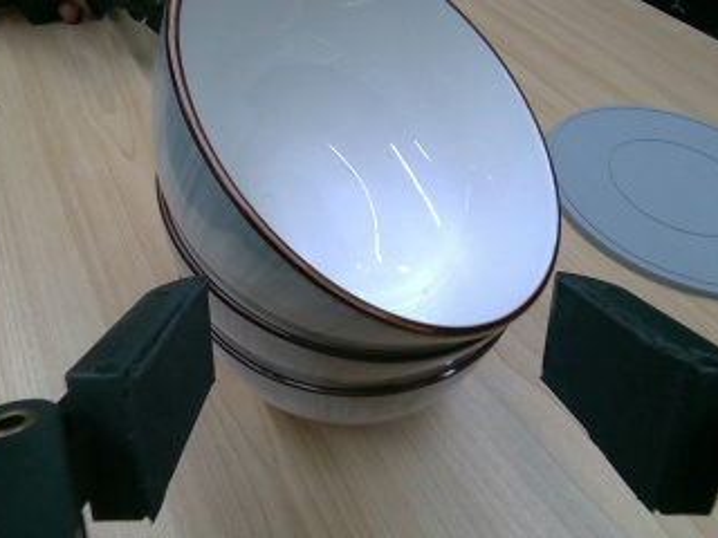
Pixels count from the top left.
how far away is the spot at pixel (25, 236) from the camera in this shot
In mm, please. Depth: 232 millimetres.
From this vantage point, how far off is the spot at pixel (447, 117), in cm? That's 16.0 centimetres.
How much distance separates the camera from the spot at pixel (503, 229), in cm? Approximately 14.6 centimetres.
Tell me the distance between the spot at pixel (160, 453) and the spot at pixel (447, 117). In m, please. Straight line: 0.131 metres.
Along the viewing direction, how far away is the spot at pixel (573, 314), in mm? Looks like 90 millimetres.
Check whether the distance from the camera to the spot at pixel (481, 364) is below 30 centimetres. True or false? true
